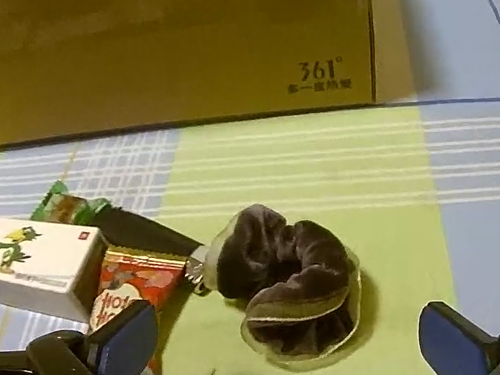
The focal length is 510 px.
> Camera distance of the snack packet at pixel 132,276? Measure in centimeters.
22.1 cm.
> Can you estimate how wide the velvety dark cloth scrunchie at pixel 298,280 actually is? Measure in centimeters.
The velvety dark cloth scrunchie at pixel 298,280: about 4.7 cm.
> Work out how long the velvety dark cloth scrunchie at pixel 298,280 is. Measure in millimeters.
67 mm or so.
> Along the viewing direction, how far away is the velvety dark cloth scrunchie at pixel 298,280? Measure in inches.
Its depth is about 7.4 in.
